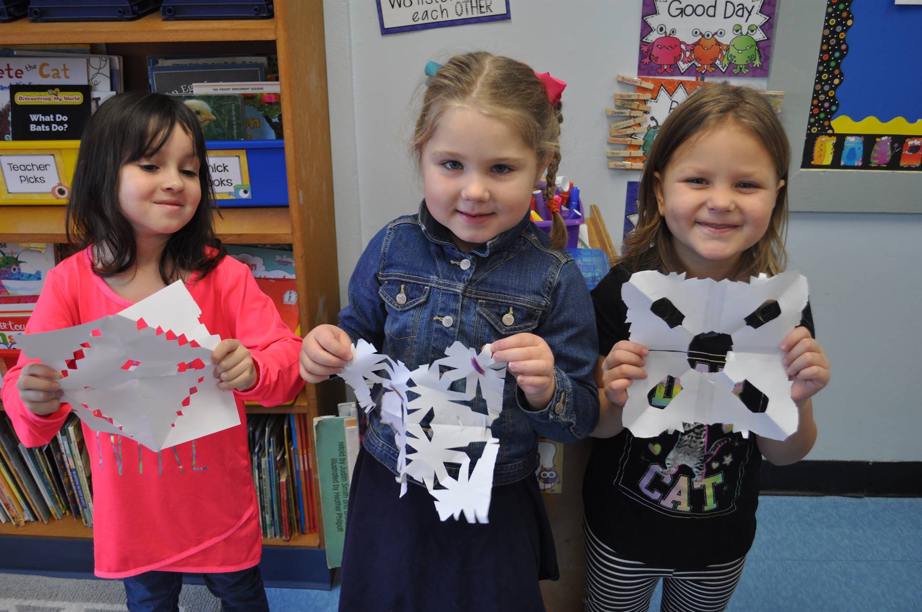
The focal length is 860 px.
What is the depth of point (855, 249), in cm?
154.9
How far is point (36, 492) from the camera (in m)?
1.488
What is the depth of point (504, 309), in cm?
95.7
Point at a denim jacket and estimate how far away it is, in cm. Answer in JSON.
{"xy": [475, 314], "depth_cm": 95.5}
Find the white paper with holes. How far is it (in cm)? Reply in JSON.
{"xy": [142, 370], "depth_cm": 94.3}
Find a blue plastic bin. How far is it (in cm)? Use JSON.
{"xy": [248, 173], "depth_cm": 130.6}
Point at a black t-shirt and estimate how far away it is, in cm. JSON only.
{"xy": [671, 474], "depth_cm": 103.6}
